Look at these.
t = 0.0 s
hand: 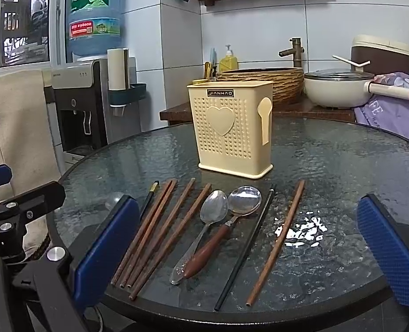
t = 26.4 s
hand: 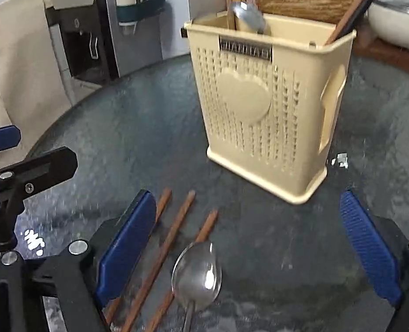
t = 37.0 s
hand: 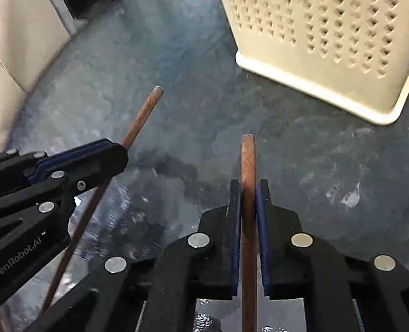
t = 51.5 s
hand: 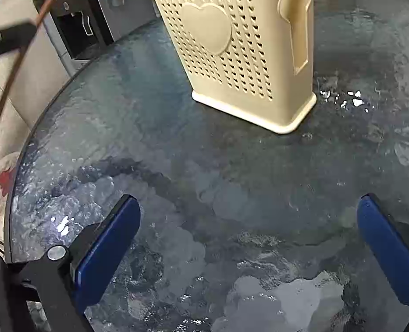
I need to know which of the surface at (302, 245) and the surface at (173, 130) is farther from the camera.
surface at (173, 130)
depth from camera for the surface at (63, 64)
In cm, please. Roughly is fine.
101
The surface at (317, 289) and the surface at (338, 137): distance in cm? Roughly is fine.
13
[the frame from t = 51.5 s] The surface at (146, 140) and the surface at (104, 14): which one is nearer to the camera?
surface at (146, 140)
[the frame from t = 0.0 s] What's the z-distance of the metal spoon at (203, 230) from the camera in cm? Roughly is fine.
32
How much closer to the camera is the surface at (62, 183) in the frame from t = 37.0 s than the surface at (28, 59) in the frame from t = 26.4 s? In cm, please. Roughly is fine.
73
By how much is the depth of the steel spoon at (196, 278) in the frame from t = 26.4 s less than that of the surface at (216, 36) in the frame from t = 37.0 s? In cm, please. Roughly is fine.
4
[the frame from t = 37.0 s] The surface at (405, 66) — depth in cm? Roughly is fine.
9
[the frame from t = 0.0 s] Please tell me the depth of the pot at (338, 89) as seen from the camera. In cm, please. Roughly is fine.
82
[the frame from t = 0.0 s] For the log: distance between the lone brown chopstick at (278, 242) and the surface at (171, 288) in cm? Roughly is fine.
12
